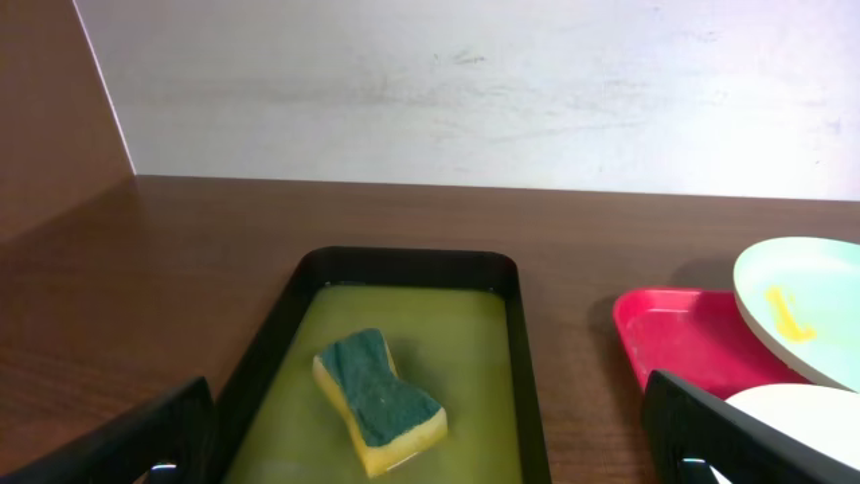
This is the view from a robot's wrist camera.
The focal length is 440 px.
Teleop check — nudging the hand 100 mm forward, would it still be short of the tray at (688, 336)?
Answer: Yes.
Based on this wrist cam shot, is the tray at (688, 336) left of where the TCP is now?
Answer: No.
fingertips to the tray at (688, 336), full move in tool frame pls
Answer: 208 mm to the right, 149 mm down and 211 mm forward.
